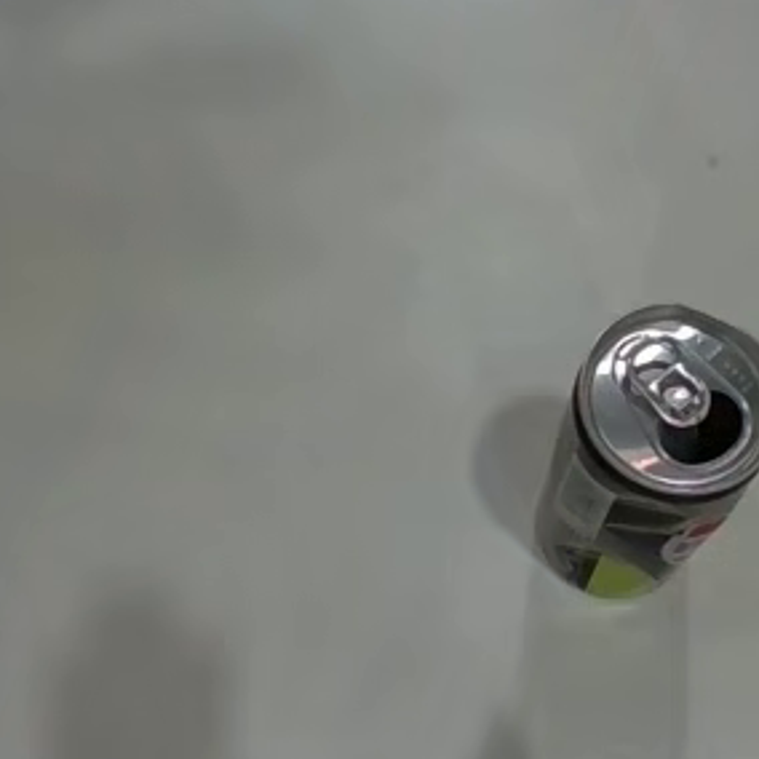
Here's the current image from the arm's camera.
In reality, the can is 0.047 m wide.
